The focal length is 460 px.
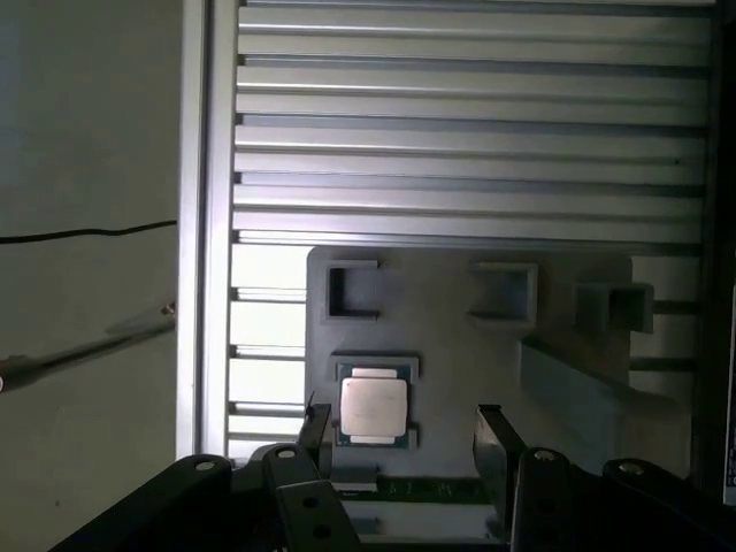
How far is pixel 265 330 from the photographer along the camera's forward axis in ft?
1.023

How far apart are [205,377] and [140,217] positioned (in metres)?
0.963

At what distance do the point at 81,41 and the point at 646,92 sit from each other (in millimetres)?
1315

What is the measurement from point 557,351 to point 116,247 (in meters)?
1.143

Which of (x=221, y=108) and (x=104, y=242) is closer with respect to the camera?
(x=221, y=108)

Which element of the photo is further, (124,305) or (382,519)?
(124,305)

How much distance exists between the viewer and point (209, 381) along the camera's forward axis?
31.4 cm

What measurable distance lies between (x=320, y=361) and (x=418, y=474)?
10.1 cm

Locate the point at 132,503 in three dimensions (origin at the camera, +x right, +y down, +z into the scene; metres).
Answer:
(-0.046, 0.043, 0.087)

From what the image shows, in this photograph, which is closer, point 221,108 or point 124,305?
point 221,108

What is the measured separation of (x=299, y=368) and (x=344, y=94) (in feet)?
0.617

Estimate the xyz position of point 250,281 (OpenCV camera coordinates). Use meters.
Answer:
(-0.081, 0.000, 0.311)

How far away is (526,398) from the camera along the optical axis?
303 mm

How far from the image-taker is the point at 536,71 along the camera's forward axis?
0.302 meters

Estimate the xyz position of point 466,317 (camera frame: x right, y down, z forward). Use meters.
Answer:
(0.064, 0.024, 0.301)

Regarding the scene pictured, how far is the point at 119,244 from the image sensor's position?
1136 mm

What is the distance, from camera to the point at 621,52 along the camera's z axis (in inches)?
11.81

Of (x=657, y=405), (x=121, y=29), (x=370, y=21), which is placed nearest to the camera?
(x=657, y=405)

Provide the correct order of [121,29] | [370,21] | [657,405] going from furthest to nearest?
[121,29], [370,21], [657,405]

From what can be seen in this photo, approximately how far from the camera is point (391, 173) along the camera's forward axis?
1.007 ft

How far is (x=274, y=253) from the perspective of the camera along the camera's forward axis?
0.310m

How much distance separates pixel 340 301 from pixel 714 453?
26.3 centimetres

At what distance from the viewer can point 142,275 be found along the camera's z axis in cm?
113.6
